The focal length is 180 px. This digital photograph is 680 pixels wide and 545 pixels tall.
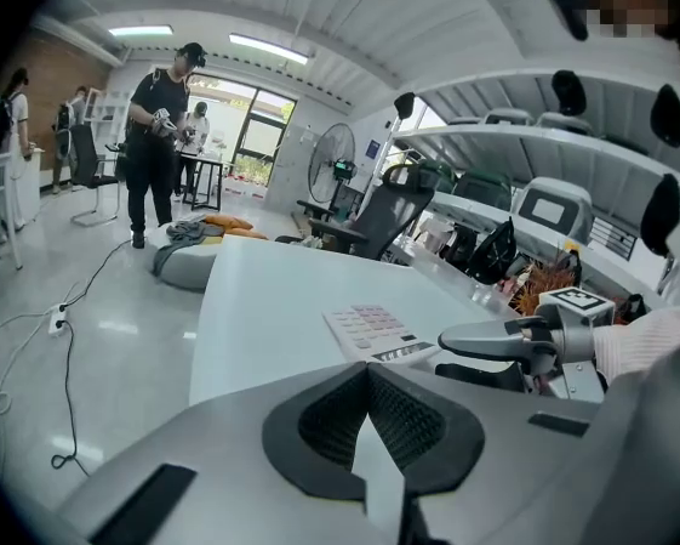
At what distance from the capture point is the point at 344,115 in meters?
3.491

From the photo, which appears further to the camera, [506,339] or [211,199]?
[211,199]

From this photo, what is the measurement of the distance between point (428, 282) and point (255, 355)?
1.860 ft

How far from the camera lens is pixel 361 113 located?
3.262 meters

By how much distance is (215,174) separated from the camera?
2825mm

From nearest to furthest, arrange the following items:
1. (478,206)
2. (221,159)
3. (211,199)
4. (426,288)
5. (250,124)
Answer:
1. (426,288)
2. (478,206)
3. (221,159)
4. (211,199)
5. (250,124)

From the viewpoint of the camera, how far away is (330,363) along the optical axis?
7.44 inches

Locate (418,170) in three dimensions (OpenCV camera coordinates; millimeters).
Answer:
(380, -513, 792)

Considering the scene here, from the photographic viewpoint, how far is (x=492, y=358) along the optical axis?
124 millimetres

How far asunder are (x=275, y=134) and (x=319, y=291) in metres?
4.682

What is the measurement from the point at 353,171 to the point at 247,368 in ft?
5.588

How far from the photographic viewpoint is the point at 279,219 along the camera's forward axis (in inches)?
128.29

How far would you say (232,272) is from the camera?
28.0 centimetres

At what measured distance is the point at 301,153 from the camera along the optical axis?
333.6 centimetres

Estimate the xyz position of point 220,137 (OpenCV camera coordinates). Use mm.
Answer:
(-2517, -2725, 2980)

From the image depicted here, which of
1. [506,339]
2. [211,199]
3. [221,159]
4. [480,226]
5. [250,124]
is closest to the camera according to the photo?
[506,339]

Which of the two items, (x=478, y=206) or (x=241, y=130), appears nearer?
(x=478, y=206)

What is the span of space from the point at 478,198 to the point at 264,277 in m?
1.005

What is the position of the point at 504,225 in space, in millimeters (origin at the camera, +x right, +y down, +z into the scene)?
(592, -179, 502)

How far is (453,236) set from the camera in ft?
5.083

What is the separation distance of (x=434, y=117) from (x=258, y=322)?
5184 millimetres

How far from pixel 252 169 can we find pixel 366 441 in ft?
15.599
